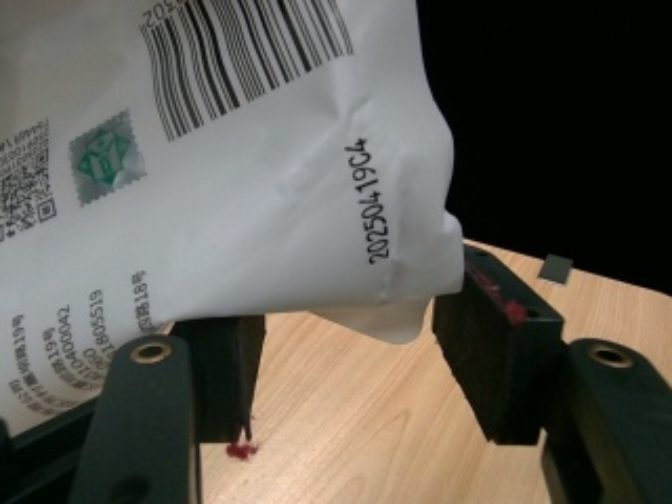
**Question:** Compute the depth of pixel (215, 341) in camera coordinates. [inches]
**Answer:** I'd say 3.0 inches.

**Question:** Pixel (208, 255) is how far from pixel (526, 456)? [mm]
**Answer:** About 215 millimetres, straight-line.

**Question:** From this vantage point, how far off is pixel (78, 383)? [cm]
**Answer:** 8.6 centimetres, roughly.

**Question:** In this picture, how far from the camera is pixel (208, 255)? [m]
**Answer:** Pixel (208, 255) sits about 0.077 metres away.

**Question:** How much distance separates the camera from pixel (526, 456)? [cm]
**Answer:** It's 22.9 centimetres away.

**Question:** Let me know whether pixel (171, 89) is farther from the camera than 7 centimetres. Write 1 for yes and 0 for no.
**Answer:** 1

